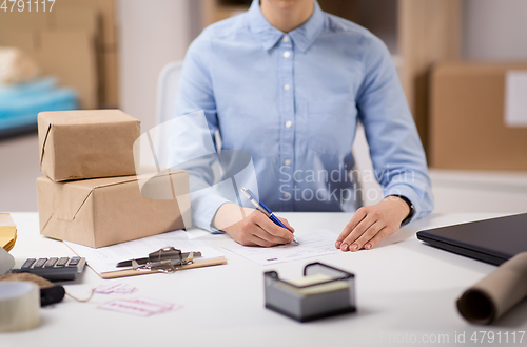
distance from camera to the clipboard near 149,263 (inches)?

50.2in, roughly.

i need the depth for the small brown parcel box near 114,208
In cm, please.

Roughly 139.0cm.

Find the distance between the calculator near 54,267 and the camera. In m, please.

1.229m.

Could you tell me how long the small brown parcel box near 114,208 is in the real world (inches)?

I'd say 10.3in.

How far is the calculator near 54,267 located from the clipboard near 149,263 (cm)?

roughly 14.4cm

